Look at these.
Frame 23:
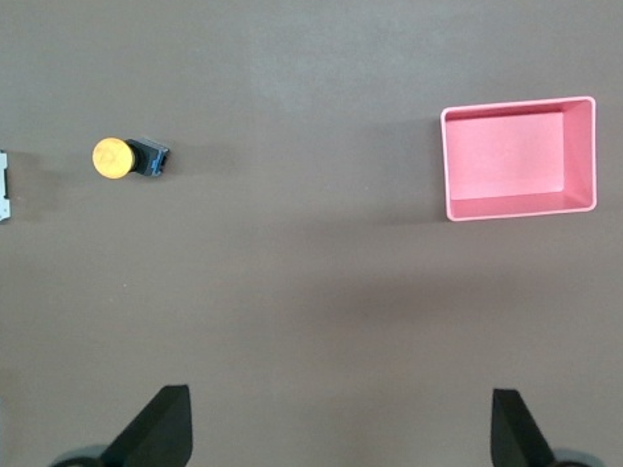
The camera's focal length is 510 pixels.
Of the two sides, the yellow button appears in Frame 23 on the left.
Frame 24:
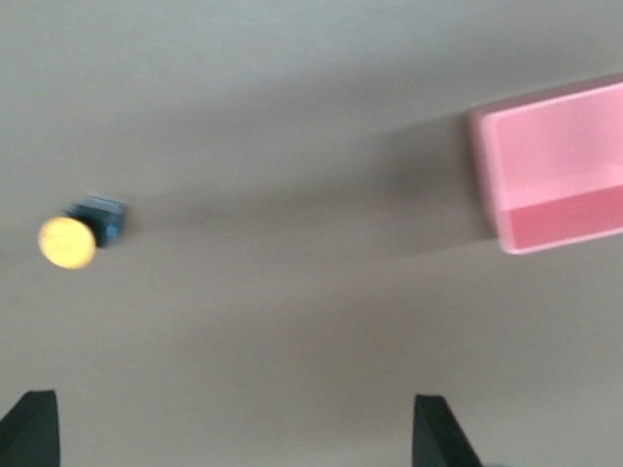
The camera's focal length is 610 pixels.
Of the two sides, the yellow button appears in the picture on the left.
